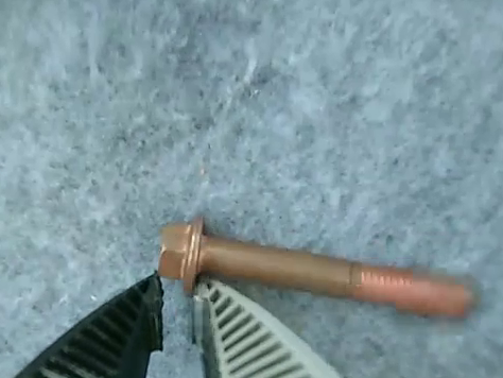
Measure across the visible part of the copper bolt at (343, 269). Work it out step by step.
Real size ≈ 7.5 cm
Endpoints: (160, 252), (471, 282)
Apparent size = √((471 - 160)² + (282 - 252)²) = 312 px
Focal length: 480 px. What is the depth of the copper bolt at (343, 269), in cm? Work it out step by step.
Distance from the camera = focal length · real size / apparent size = 480 · 7.5 / 312 = 11.5 cm
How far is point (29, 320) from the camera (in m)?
0.138
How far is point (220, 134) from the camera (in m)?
0.118
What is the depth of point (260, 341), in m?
0.100
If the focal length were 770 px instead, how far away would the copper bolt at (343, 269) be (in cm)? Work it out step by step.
Distance from the camera = focal length · real size / apparent size = 770 · 7.5 / 312 = 18.5 cm
